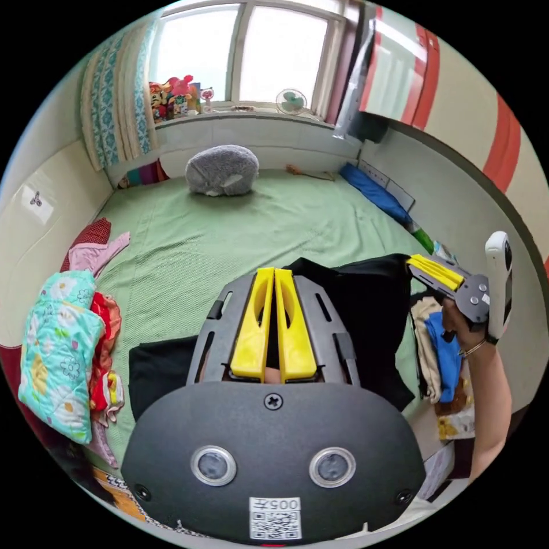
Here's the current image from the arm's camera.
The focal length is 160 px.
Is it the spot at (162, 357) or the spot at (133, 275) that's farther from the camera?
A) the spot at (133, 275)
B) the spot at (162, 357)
A
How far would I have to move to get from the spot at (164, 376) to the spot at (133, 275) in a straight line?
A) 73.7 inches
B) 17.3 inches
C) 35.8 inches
B
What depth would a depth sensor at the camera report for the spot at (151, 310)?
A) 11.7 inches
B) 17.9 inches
B
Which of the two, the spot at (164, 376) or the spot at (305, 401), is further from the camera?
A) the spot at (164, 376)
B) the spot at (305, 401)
A
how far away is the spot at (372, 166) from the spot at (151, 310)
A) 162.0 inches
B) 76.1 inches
B
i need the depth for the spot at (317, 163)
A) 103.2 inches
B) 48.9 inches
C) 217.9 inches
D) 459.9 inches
B
